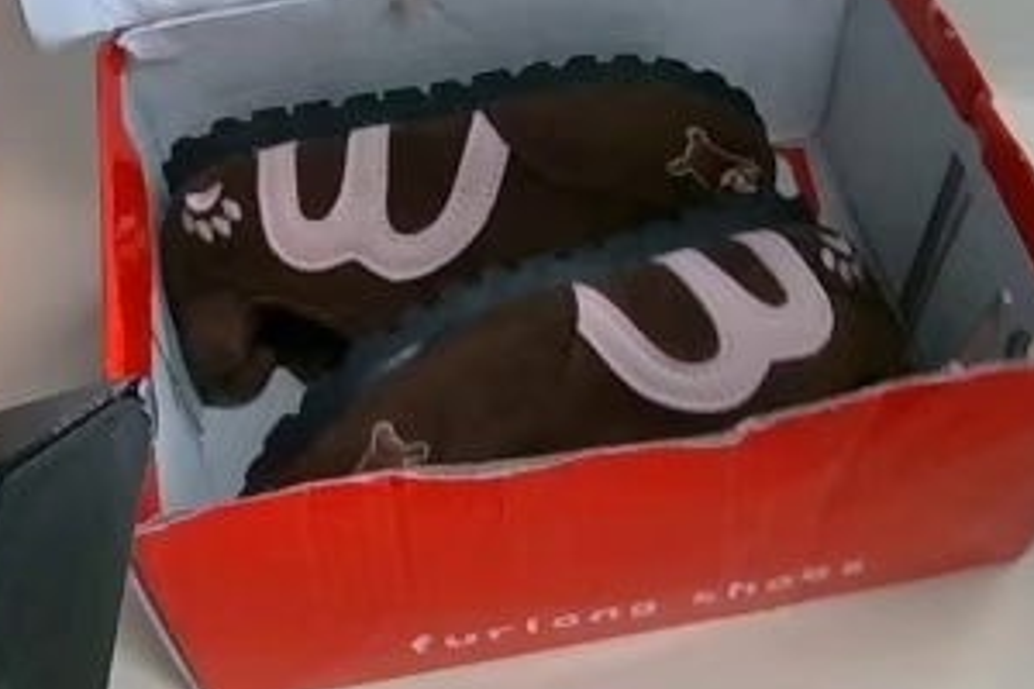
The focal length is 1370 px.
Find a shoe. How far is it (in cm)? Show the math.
Location: (649, 339)
Edge pixels: (261, 455), (869, 276)
Span in pixels = √((869 - 261)² + (455 - 276)²) = 634 px
Real span ≈ 14.7 cm
Distance = focal length × real span / span in pixels = 1370 × 14.7 / 634 = 31.8 cm
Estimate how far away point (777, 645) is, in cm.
32.3
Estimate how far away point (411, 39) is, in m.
0.36
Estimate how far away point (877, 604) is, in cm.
32.7
